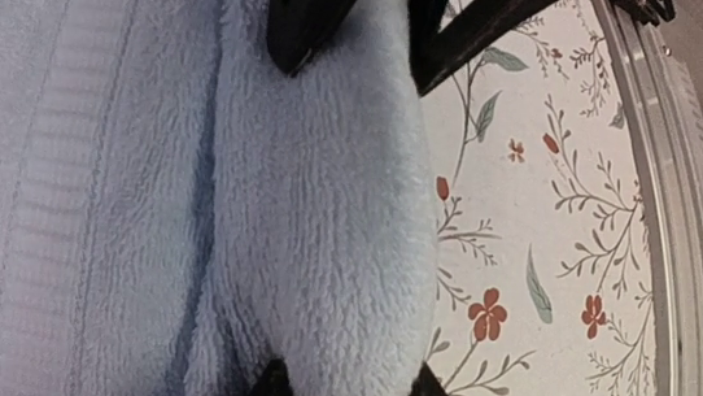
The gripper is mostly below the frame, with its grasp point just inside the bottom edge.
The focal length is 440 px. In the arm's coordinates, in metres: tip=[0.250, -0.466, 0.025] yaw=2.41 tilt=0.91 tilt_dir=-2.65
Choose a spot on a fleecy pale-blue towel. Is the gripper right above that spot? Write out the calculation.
Fleecy pale-blue towel: at (170, 216)
Where the gripper would land: (348, 378)
Offset right in the picture: about -0.043 m
Offset up in the picture: about 0.038 m
Picture right, in the arm's axes = (cos(yaw), sin(yaw)) = (cos(2.41), sin(2.41)) = (-0.744, 0.668)
Picture up, in the arm's axes = (-sin(yaw), cos(yaw)) = (-0.668, -0.744)
Move = offset right * picture right + offset up * picture up = -0.043 * (-0.744, 0.668) + 0.038 * (-0.668, -0.744) = (0.007, -0.057) m
New position = tip + move = (0.250, -0.466) + (0.007, -0.057) = (0.257, -0.523) m
Distance to move = sqrt(0.007^2 + (-0.057)^2) = 0.057 m
Lined up (within 0.02 m)? 0.057 >= 0.02, so no
